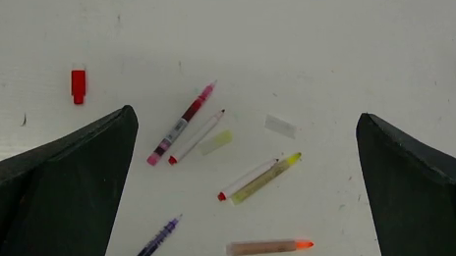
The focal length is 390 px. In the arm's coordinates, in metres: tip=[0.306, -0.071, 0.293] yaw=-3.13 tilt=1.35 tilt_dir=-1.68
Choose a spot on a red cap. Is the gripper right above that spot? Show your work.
Red cap: pixel (79, 76)
Spot straight below the gripper: (127, 199)
Error right in the picture ≈ -0.067 m
Error up in the picture ≈ 0.116 m
Picture right, in the arm's axes = (cos(yaw), sin(yaw)) = (cos(-3.13), sin(-3.13)) = (-1.000, -0.012)
Picture up, in the arm's axes = (-sin(yaw), cos(yaw)) = (0.012, -1.000)
Move = error right × picture right + error up × picture up = -0.067 × (-1.000, -0.012) + 0.116 × (0.012, -1.000) = (0.068, -0.115) m
Target = tip + move = (0.306, -0.071) + (0.068, -0.115) = (0.374, -0.186) m
Length of the move = √(0.068² + (-0.115)²) = 0.134 m
Lined up (within 0.02 m)? 0.134 ≥ 0.02, so no
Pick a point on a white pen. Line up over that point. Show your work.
White pen: pixel (214, 120)
Spot straight below the gripper: (127, 199)
Error right in the picture ≈ 0.083 m
Error up in the picture ≈ 0.094 m
Picture right, in the arm's axes = (cos(yaw), sin(yaw)) = (cos(-3.13), sin(-3.13)) = (-1.000, -0.012)
Picture up, in the arm's axes = (-sin(yaw), cos(yaw)) = (0.012, -1.000)
Move = error right × picture right + error up × picture up = 0.083 × (-1.000, -0.012) + 0.094 × (0.012, -1.000) = (-0.082, -0.095) m
Target = tip + move = (0.306, -0.071) + (-0.082, -0.095) = (0.224, -0.166) m
Length of the move = √((-0.082)² + (-0.095)²) = 0.125 m
Lined up to begin with (within 0.02 m)? 0.125 ≥ 0.02, so no
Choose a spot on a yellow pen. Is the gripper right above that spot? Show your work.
Yellow pen: pixel (259, 181)
Spot straight below the gripper: (127, 199)
Error right in the picture ≈ 0.144 m
Error up in the picture ≈ 0.030 m
Picture right, in the arm's axes = (cos(yaw), sin(yaw)) = (cos(-3.13), sin(-3.13)) = (-1.000, -0.012)
Picture up, in the arm's axes = (-sin(yaw), cos(yaw)) = (0.012, -1.000)
Move = error right × picture right + error up × picture up = 0.144 × (-1.000, -0.012) + 0.030 × (0.012, -1.000) = (-0.144, -0.032) m
Target = tip + move = (0.306, -0.071) + (-0.144, -0.032) = (0.162, -0.103) m
Length of the move = √((-0.144)² + (-0.032)²) = 0.148 m
Lined up (within 0.02 m)? 0.148 ≥ 0.02, so no
